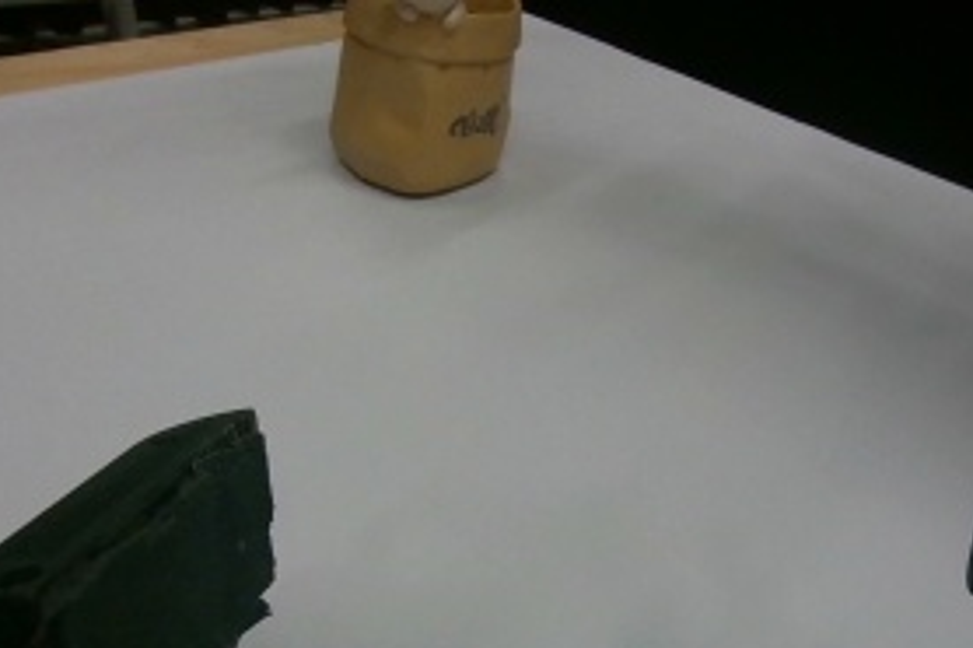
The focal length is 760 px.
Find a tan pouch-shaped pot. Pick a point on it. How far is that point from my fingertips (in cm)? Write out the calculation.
Where the fingertips would meet: at (614, 471), depth: about 11.4 cm
Tan pouch-shaped pot: at (421, 71), depth: about 31.3 cm
Ahead = object depth - fingertip depth = 31.3 - 11.4 = 19.9 cm
Right of the fingertips: about -6.2 cm
Down from the fingertips: about -15.2 cm
Straight-line distance = sqrt(ahead^2 + right^2 + down^2) = sqrt(19.9^2 + (-6.2)^2 + (-15.2)^2) = 25.8 cm
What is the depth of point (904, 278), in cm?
37.9
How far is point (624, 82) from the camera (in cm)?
52.6
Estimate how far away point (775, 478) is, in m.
0.252
